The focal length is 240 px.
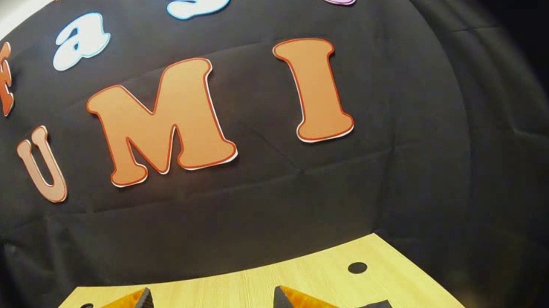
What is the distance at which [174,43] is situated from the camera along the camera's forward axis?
56.0 centimetres

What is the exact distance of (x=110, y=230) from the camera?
58.9cm

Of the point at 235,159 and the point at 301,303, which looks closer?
the point at 301,303

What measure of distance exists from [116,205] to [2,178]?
26.36 inches

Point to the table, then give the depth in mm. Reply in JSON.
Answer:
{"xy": [235, 292], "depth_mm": 545}

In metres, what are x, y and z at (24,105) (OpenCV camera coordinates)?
(-0.877, -0.267, 0.493)

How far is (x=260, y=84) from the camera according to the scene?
0.609 meters

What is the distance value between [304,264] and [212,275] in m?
0.291

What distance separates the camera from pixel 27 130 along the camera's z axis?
20.23 inches

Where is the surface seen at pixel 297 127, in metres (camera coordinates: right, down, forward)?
(0.064, -0.082, 0.639)

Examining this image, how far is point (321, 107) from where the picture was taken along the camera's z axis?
644mm

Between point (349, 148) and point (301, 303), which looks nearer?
point (301, 303)

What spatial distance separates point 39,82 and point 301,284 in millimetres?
1137

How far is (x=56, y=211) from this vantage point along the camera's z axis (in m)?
0.580

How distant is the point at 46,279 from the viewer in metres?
0.560

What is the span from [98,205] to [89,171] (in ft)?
0.425

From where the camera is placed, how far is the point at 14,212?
1.721ft
